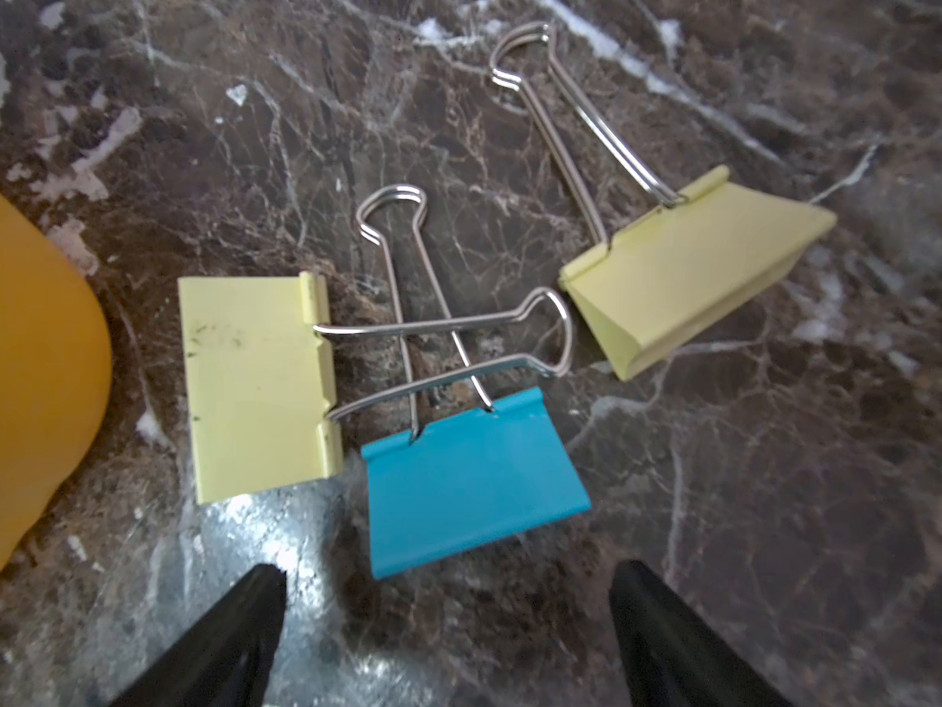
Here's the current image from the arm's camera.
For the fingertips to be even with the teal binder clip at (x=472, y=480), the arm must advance 0.012 m.
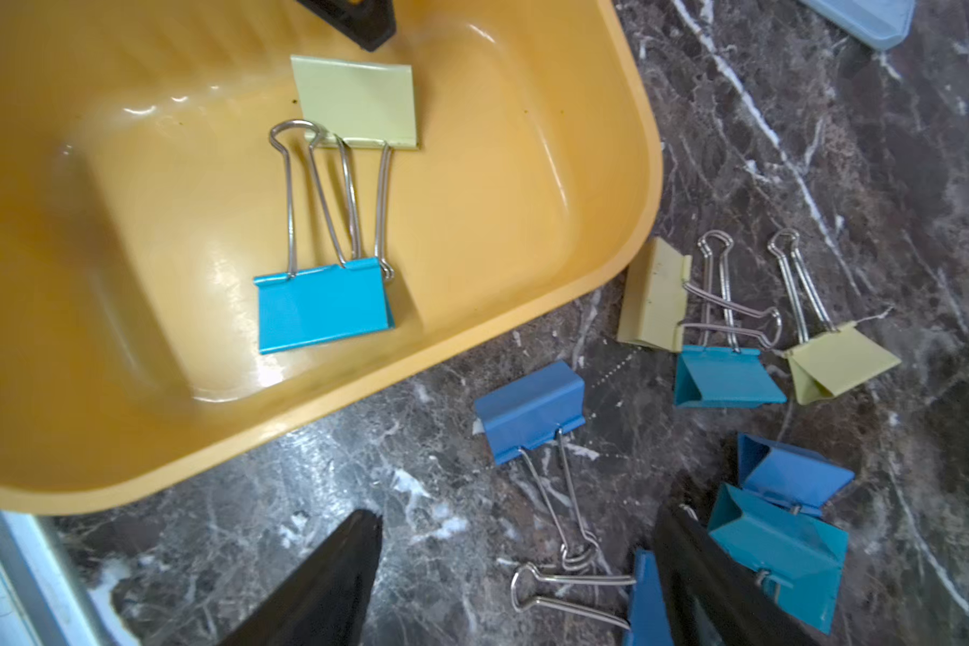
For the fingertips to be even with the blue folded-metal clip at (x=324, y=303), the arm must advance 0.078 m.
